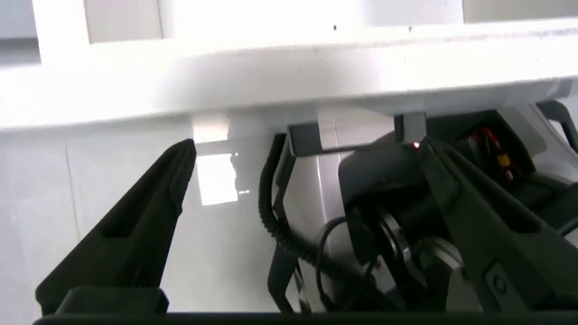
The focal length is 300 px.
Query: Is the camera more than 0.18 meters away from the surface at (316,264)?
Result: Yes.
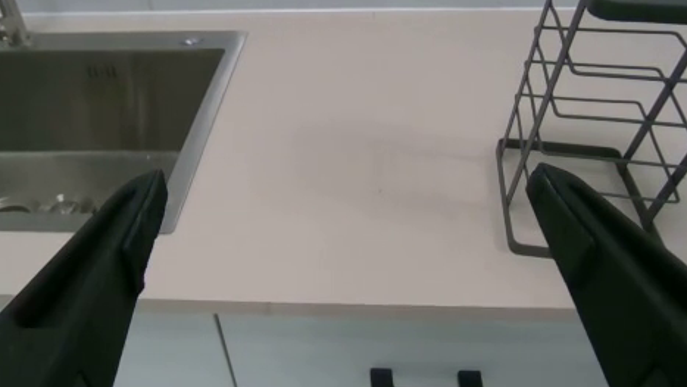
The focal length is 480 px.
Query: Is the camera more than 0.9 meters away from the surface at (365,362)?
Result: No.
